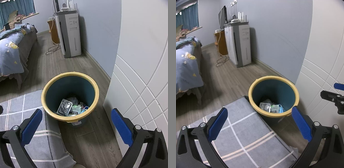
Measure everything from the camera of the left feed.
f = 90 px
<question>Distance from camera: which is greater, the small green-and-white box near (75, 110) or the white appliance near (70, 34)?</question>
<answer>The white appliance</answer>
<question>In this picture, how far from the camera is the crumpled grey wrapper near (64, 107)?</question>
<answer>~18.5 inches</answer>
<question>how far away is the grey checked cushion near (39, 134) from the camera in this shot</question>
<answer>~10.4 inches</answer>
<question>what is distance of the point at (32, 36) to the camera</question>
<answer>~53.4 inches</answer>
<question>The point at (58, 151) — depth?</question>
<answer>~9.7 inches</answer>
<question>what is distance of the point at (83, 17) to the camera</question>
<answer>~28.7 inches</answer>
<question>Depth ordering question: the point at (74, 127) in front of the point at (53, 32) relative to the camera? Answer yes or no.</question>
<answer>Yes</answer>
